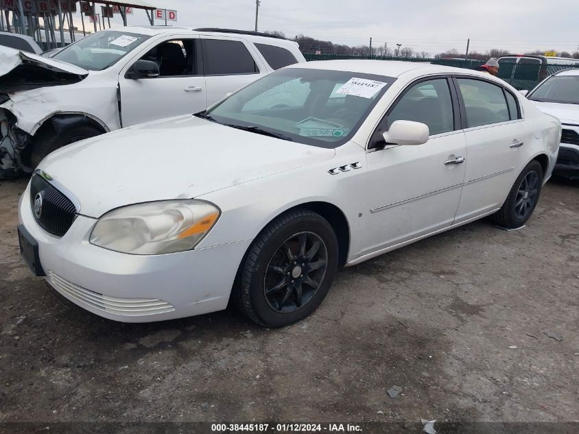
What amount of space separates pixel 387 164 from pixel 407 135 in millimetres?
268

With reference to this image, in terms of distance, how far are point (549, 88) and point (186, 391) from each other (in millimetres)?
7798

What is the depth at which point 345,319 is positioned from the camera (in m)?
3.21

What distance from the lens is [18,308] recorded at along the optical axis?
307 centimetres

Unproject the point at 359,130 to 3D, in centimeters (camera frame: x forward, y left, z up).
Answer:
(325, -47, 57)

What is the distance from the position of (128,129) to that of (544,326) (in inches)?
127

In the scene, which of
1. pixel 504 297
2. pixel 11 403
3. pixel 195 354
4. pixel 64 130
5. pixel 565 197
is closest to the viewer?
pixel 11 403

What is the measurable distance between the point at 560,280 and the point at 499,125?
1420 mm

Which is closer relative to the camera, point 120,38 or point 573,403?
point 573,403

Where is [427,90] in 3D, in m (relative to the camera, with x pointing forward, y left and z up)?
(3.77, -1.06, 0.97)

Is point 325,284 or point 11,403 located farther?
point 325,284

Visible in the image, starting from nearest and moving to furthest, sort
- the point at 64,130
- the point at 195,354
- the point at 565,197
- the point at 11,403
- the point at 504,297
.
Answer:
the point at 11,403 < the point at 195,354 < the point at 504,297 < the point at 64,130 < the point at 565,197

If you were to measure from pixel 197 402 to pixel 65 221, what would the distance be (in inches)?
46.7

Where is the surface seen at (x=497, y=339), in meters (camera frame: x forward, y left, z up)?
(3.11, -1.32, -0.78)

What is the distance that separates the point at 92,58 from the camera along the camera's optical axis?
5720 mm

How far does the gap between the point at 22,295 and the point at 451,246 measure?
11.6 feet

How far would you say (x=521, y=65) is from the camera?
1631 cm

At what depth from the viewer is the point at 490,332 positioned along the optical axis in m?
3.18

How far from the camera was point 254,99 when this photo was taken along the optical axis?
156 inches

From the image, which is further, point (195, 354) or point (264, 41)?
point (264, 41)

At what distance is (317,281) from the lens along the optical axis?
3.17 metres

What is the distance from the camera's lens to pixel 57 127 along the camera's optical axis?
4943mm

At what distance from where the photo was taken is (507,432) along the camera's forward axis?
234 cm
